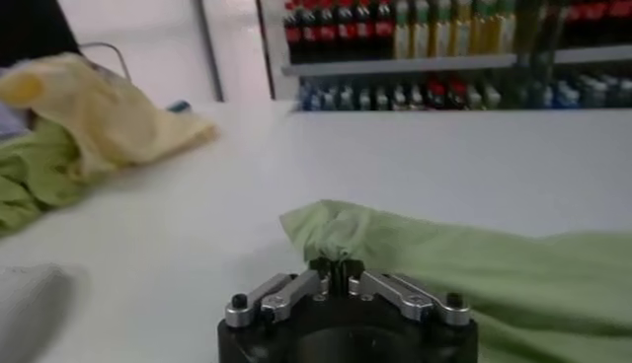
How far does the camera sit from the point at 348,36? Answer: I'd say 127.3 cm.
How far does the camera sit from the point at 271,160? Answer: I'd say 45.2 cm.
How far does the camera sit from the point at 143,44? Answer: I'd say 211.9 cm.
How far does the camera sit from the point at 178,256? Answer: I'd say 30.1 cm.
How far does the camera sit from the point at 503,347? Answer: I'd say 22.1 cm.
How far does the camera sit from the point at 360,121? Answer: I'd say 54.1 cm.
